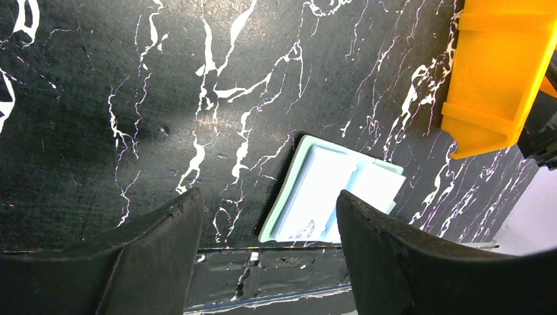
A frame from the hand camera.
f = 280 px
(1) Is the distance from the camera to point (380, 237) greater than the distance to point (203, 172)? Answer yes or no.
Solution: no
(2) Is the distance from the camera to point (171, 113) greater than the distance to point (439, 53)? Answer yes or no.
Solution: no
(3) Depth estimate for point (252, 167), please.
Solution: 22.6 cm from the camera.
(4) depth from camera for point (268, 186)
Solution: Somewhere near 24.2 cm.
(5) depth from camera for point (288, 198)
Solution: 24.8 cm or so.
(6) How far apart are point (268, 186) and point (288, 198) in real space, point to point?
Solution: I get 2.2 cm.
